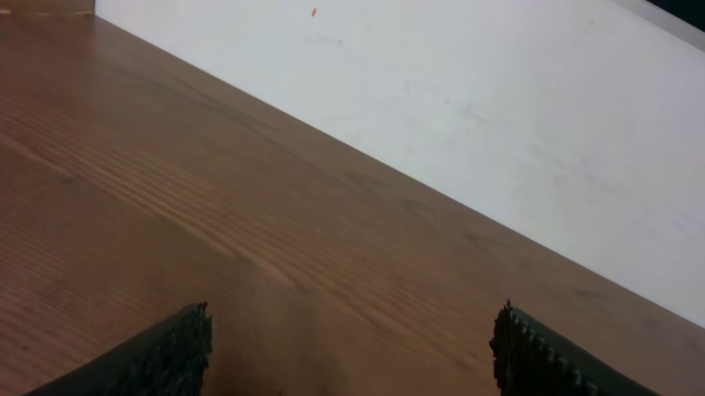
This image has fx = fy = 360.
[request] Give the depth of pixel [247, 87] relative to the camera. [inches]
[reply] 24.6 in.
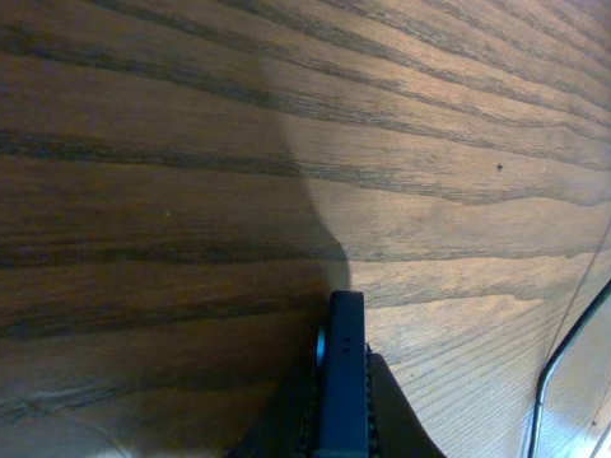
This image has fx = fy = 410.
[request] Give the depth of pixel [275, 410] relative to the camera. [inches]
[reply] 2.6 in.
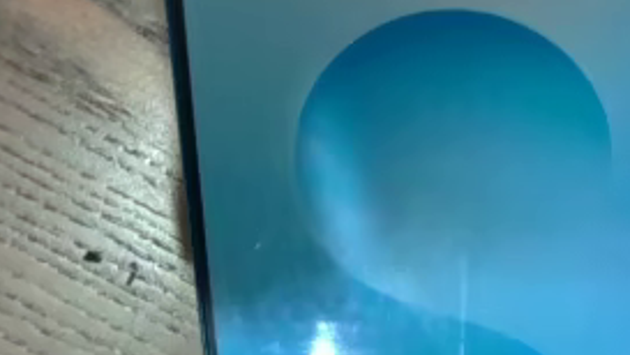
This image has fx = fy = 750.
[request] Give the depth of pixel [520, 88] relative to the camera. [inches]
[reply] 3.8 in.
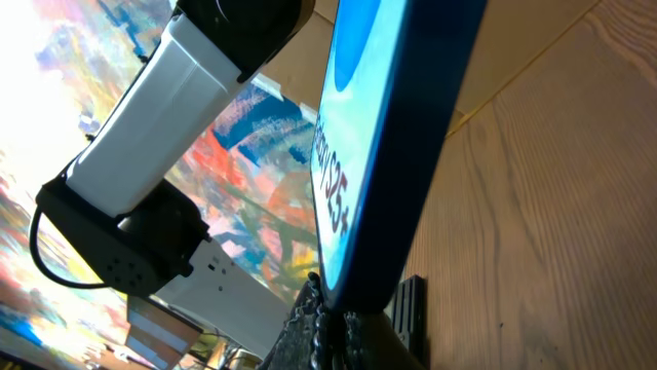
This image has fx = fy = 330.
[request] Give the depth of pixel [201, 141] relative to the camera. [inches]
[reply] 40.1 in.
